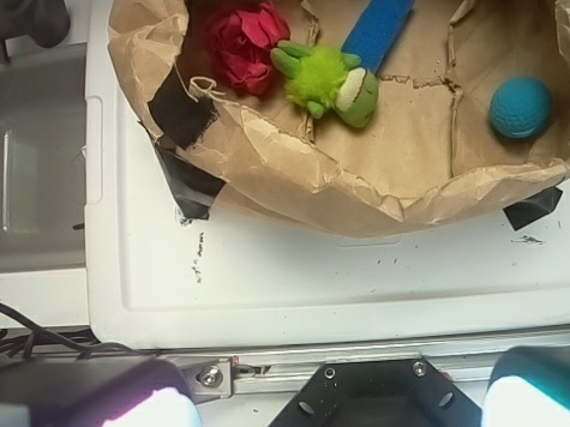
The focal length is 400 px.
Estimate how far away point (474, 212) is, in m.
0.17
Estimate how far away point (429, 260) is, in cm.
27.9
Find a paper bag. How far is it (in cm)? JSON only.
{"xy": [322, 185], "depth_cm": 15.7}
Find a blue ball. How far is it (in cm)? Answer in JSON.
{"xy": [521, 109], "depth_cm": 25.0}
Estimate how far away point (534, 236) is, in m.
0.28
